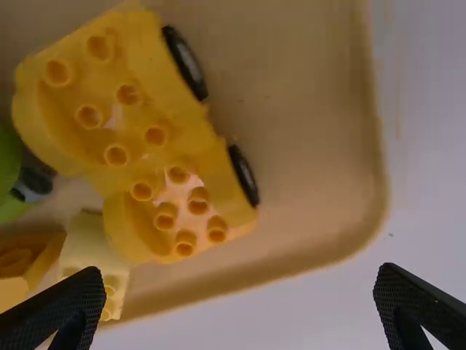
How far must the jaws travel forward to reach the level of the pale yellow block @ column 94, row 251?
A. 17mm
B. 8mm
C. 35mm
C
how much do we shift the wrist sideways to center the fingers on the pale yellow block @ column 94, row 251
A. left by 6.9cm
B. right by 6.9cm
A
